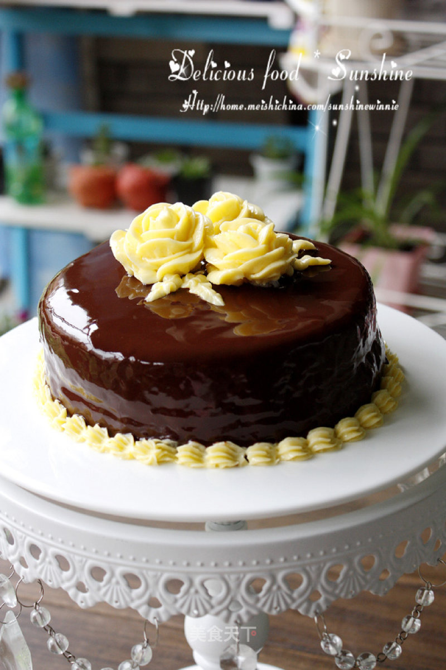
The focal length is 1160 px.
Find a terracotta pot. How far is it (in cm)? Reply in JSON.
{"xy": [394, 260], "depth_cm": 163.3}
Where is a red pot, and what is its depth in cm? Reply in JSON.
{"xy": [141, 186], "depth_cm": 191.9}
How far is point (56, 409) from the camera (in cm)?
98.0
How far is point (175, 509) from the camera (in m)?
0.87
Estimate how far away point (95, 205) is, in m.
1.98
